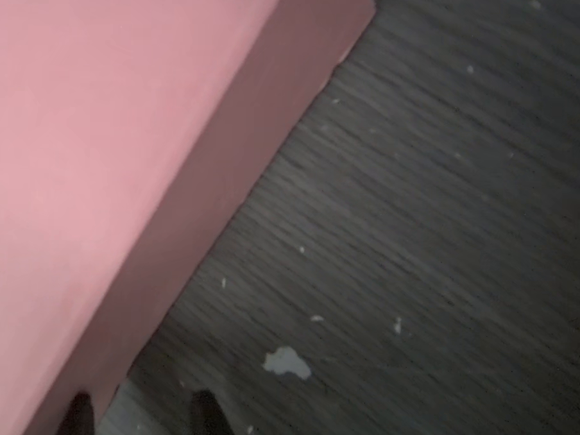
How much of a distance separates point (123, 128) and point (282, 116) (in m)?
0.041

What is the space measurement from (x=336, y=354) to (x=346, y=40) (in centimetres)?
7.1

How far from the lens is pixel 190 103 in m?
0.072

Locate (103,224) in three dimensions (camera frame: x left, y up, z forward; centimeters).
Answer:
(3.2, -0.2, 7.0)

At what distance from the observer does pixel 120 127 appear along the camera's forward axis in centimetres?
7.0

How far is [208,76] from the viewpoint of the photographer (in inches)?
2.84

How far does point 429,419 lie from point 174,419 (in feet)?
0.199

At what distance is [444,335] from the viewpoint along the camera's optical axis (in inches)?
4.81

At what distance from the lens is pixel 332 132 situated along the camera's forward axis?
4.51 inches

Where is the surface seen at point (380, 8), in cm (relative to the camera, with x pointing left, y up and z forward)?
(-2.1, 4.8, 11.4)

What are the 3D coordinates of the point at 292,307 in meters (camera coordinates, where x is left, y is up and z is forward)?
(0.001, -0.021, 0.116)

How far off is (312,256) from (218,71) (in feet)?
0.186

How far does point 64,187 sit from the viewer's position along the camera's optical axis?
2.71 inches

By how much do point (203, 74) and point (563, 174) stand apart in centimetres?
9.0

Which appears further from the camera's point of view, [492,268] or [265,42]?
[492,268]

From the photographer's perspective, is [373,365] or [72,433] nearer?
[72,433]

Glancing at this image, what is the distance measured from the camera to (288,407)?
0.118 metres

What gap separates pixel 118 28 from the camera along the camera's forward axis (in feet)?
0.226

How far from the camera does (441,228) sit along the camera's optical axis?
0.120 m

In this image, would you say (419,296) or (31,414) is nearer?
(31,414)

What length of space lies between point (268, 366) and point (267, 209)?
0.121ft
